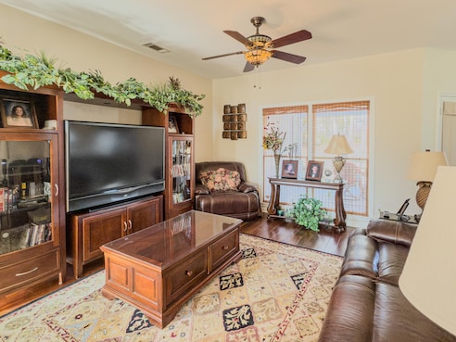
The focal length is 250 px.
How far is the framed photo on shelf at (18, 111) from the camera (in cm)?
233.0
